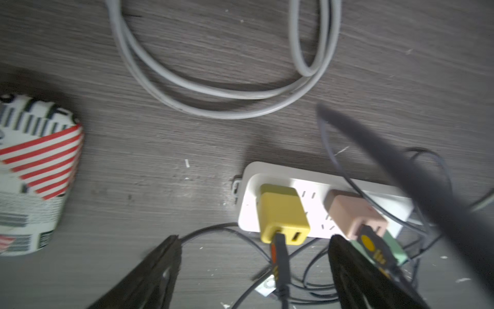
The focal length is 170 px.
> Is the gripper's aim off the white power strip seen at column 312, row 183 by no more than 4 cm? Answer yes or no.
no
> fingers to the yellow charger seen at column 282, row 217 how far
6 cm
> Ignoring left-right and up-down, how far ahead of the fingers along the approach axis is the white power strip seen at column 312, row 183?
9 cm
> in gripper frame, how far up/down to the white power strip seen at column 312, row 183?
down 3 cm
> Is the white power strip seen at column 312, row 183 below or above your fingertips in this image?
above
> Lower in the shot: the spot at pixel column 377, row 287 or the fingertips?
the spot at pixel column 377, row 287
